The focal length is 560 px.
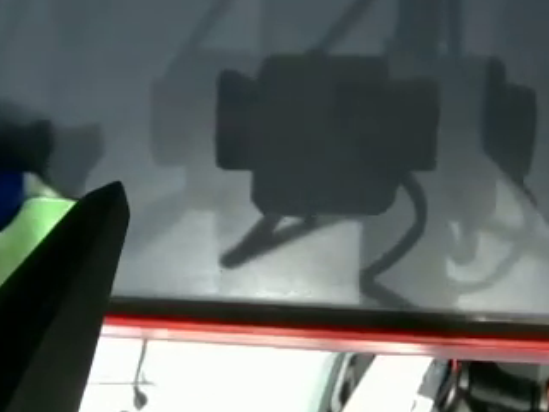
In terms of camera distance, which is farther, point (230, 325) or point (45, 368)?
point (230, 325)

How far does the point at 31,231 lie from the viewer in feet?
0.671

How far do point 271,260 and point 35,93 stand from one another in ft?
0.342

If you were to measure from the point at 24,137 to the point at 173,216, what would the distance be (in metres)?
0.062

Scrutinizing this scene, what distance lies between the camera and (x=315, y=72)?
199mm

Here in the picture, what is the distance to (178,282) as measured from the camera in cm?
21.4

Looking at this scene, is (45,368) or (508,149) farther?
(508,149)

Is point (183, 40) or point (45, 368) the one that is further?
point (183, 40)

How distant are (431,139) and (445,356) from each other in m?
0.082

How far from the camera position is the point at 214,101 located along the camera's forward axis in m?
0.204

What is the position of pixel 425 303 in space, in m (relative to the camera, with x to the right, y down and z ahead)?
(0.056, 0.036, 0.206)

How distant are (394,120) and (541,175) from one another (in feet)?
0.181

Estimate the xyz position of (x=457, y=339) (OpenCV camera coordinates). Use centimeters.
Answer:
(6.8, 5.0, 20.6)

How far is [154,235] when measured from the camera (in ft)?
0.696

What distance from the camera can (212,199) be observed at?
8.21 inches

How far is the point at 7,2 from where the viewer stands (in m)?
0.207

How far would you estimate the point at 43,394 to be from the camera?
3.44 inches

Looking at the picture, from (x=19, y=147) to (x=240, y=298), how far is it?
0.099 m

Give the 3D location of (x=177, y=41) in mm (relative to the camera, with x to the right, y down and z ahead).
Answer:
(-33, -57, 202)

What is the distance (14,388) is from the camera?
0.078 meters
